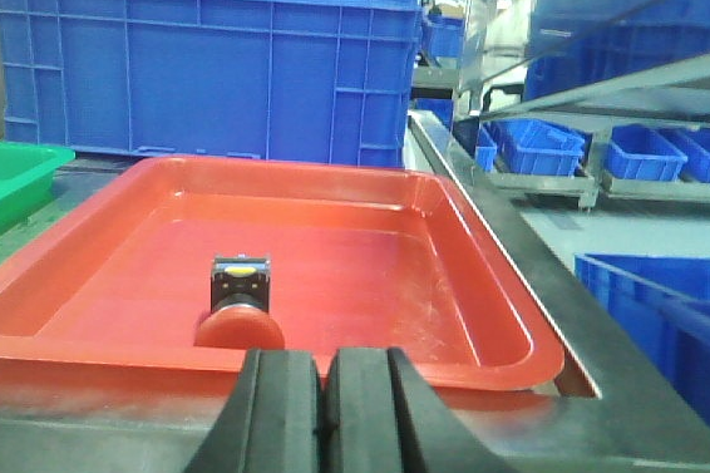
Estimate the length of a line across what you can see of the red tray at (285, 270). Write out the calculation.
True size: about 26.4 cm
Edge pixels: (16, 252), (524, 286)
Size in pixels = sqrt((524 - 16)^2 + (286 - 252)^2) = 509 px
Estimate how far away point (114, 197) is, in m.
0.426
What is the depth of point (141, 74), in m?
0.607
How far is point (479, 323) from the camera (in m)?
0.325
